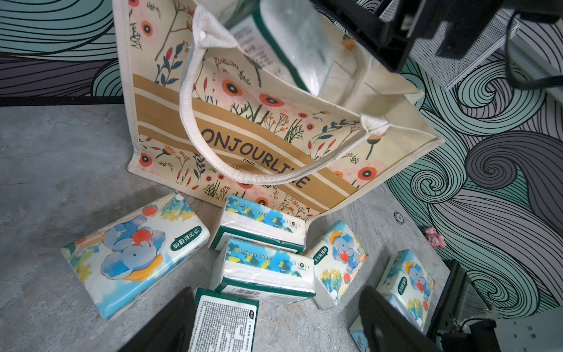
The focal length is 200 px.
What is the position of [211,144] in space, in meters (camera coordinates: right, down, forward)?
(-0.104, -0.051, 0.310)

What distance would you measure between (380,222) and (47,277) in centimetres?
67.6

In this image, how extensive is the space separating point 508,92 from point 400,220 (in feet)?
1.323

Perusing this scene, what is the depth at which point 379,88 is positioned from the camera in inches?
11.25

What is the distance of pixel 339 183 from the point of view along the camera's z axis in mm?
328

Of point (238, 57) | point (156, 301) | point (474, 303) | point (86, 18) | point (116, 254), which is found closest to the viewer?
point (238, 57)

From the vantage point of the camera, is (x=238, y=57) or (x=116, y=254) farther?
(x=116, y=254)

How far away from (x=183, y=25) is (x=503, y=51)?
0.730 meters

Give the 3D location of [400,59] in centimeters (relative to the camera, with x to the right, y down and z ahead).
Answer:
(7.8, -7.2, 12.5)

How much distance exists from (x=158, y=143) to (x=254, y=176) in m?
0.174

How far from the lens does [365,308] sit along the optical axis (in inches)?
3.47

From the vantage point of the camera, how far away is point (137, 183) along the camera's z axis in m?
0.339

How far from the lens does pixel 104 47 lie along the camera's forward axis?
1.153ft

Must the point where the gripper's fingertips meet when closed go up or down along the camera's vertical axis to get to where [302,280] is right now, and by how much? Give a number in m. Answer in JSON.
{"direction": "down", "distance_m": 0.090}

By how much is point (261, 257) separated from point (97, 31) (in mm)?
440

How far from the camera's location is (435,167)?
2.111ft

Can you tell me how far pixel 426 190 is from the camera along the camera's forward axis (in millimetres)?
677

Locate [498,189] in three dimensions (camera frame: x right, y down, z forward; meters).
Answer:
(0.620, 0.027, 0.553)

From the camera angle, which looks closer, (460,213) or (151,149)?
(151,149)

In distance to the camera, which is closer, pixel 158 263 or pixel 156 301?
pixel 158 263

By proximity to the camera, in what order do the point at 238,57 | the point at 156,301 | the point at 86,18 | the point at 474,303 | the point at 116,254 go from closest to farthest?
the point at 238,57
the point at 116,254
the point at 156,301
the point at 86,18
the point at 474,303

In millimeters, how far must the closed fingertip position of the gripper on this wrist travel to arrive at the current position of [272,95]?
202

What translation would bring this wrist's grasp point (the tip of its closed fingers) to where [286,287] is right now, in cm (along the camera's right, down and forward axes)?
(1.1, 9.1, 18.0)

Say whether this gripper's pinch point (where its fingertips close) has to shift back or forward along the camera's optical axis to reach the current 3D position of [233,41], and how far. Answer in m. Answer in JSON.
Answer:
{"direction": "forward", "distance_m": 0.088}

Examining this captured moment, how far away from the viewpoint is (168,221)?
27.9cm

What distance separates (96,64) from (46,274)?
0.335m

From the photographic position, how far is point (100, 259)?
0.228 meters
